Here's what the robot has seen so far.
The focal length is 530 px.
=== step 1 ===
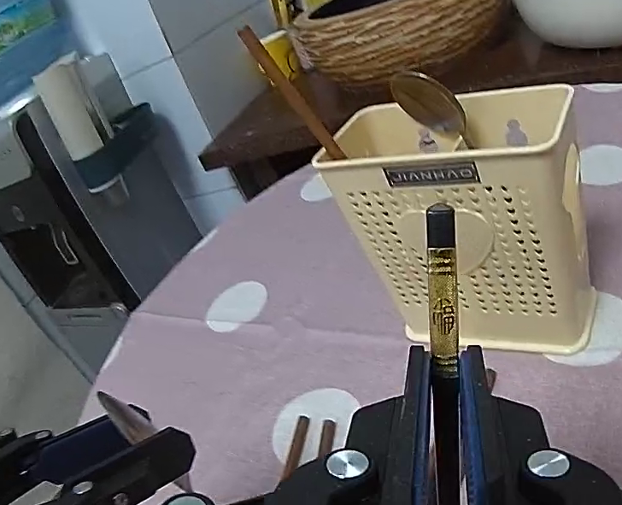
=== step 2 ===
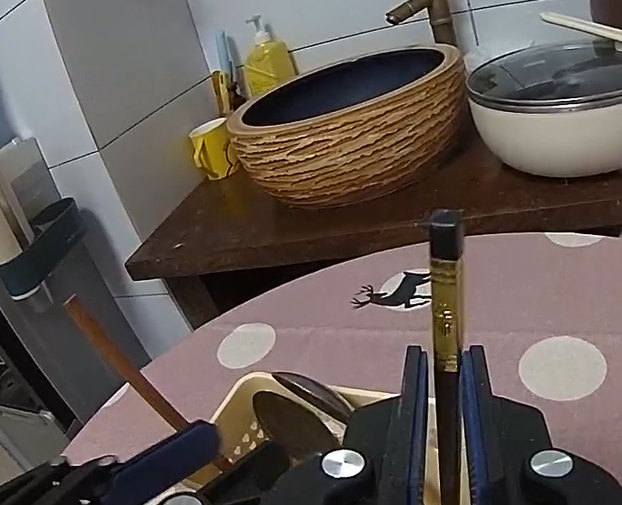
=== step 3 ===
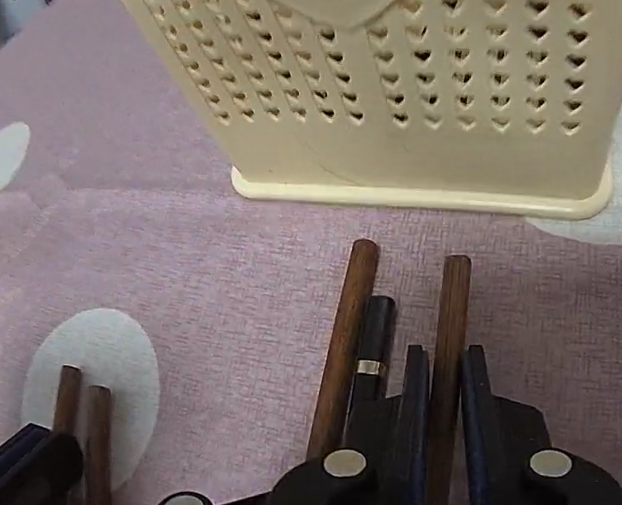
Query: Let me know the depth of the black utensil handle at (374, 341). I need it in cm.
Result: 13.9
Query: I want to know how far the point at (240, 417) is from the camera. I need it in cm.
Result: 14.7
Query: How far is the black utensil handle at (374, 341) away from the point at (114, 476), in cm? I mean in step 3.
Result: 9.6
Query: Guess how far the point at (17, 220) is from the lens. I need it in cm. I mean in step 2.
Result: 74.6
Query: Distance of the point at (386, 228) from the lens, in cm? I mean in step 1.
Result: 30.4
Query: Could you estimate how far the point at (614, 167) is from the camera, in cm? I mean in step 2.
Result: 54.9
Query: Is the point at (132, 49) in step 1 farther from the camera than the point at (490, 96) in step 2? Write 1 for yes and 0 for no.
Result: 1
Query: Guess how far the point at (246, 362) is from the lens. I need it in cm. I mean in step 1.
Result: 43.7
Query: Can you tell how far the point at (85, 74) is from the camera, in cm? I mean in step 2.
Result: 81.4
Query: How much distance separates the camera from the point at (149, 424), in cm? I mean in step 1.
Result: 19.5
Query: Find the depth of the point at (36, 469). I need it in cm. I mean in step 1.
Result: 17.8
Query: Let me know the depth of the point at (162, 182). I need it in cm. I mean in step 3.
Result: 21.1
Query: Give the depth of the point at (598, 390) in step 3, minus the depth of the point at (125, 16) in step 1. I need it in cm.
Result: -78.2
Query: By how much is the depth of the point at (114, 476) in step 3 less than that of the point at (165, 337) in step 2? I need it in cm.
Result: 91.4
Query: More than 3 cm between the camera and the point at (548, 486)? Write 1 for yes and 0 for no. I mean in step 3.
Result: 1
